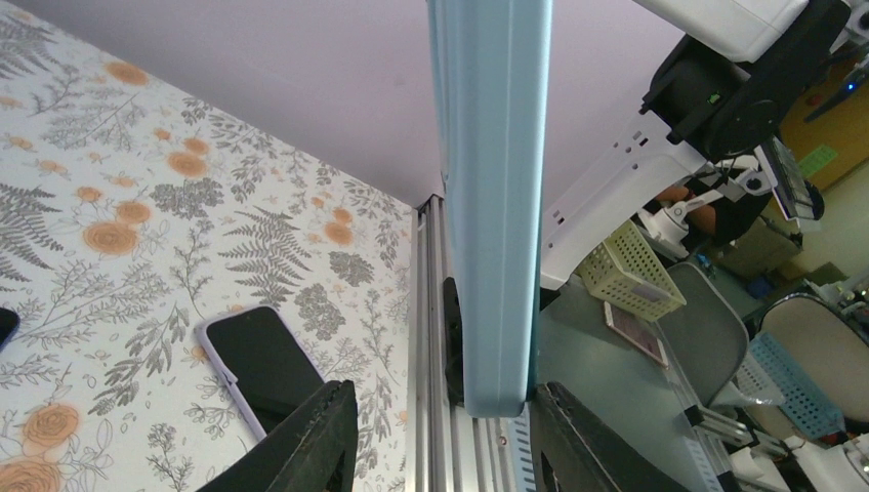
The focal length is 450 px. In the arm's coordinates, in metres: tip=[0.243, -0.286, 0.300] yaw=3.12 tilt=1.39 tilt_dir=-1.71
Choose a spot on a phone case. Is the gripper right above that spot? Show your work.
Phone case: pixel (224, 373)
Going straight down, the gripper lands at: (444, 405)
Error right in the image ≈ -0.039 m
Error up in the image ≈ 0.172 m
Image right, in the arm's axes = (cos(yaw), sin(yaw)) = (cos(3.12), sin(3.12)) = (-1.000, 0.022)
Image up, in the arm's axes = (-sin(yaw), cos(yaw)) = (-0.022, -1.000)
Move = error right × image right + error up × image up = -0.039 × (-1.000, 0.022) + 0.172 × (-0.022, -1.000) = (0.035, -0.173) m
New position = tip + move = (0.243, -0.286) + (0.035, -0.173) = (0.278, -0.459) m
Length of the move = √(0.035² + (-0.173)²) = 0.177 m
Lined up (within 0.02 m)? 0.177 ≥ 0.02, so no
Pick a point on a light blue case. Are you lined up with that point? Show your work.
Light blue case: pixel (490, 35)
Going straight down, the gripper lands at: (444, 405)
Error right in the image ≈ -0.032 m (measured in the arm's xy plane; from this camera angle, the point appears right of the landing spot)
Error up in the image ≈ 0.006 m
Image right, in the arm's axes = (cos(yaw), sin(yaw)) = (cos(3.12), sin(3.12)) = (-1.000, 0.022)
Image up, in the arm's axes = (-sin(yaw), cos(yaw)) = (-0.022, -1.000)
Move = error right × image right + error up × image up = -0.032 × (-1.000, 0.022) + 0.006 × (-0.022, -1.000) = (0.032, -0.007) m
New position = tip + move = (0.243, -0.286) + (0.032, -0.007) = (0.275, -0.293) m
Length of the move = √(0.032² + (-0.007)²) = 0.033 m
Lined up (within 0.02 m)? 0.033 ≥ 0.02, so no
